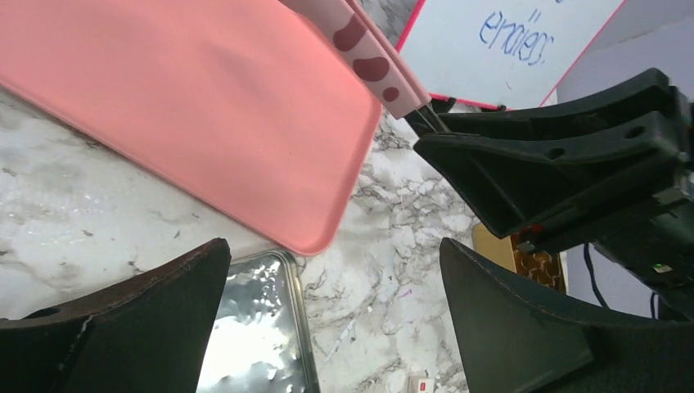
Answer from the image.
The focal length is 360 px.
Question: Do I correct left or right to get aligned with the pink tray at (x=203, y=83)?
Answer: left

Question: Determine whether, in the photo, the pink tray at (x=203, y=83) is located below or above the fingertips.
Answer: above

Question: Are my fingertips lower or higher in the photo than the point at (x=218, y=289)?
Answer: higher

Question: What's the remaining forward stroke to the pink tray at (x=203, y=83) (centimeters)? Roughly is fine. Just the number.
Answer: 18

